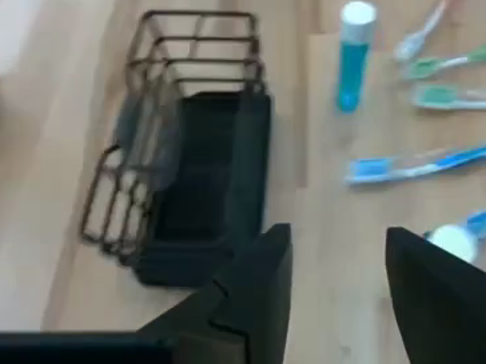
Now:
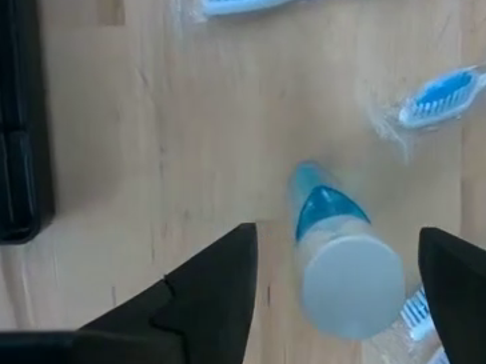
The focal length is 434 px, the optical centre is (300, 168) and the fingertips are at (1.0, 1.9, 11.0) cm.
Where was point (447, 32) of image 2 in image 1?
[476, 196]
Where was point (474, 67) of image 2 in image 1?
out of view
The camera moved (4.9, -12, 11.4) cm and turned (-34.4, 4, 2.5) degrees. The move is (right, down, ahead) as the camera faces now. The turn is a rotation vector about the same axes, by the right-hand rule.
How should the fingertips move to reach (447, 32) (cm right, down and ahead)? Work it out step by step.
In image 1: (476, 196)
Lens distortion: small
Corrected for the turn = (476, 196) rotated by (34.4, -4, -2.5) degrees = (461, -95)
Disparity in y = -95 - 32 = -127 px
Pixels from centre = -95 - 168 = -263 px
Depth = (focal length * move down - pixels from centre * move ahead) / disparity = (434 * (-12) - (-263) * 11.4) / (-127) = (-5208 - (-2998.2)) / (-127) = -2209.8 / (-127) = 17.4 cm
Right of the camera = (x - centre x) * depth / focal length = (447 - 300) * 17.4 / 434 = 5.9 cm
Down from the camera = (y - centre y) * depth / focal length = (32 - 168) * 17.4 / 434 = -5.5 cm
From the fingertips = (right, down, depth) - fingertips = (5.9, -5.5, 17.4) - (1.0, 1.9, 11.0) = (4.9, -7.4, 6.4) cm
Between the fingers? no
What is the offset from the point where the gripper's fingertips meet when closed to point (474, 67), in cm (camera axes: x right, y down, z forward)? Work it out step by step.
In image 1: out of view, so can't triangulate
Depth by eye ~ 17.7 cm
Right of the camera = (x - centre x) * depth / focal length = (474 - 300) * 17.7 / 434 = 7.1 cm
Down from the camera = (y - centre y) * depth / focal length = (67 - 168) * 17.7 / 434 = -4.1 cm
From the fingertips = (right, down, depth) - fingertips = (7.1, -4.1, 17.7) - (1.0, 1.9, 11.0) = (6.1, -6.0, 6.7) cm
Between the fingers? no
